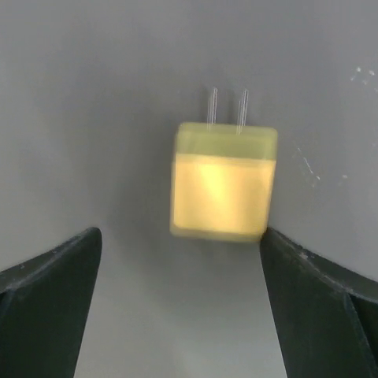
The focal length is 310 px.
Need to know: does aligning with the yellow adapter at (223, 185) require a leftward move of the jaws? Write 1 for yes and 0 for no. 0
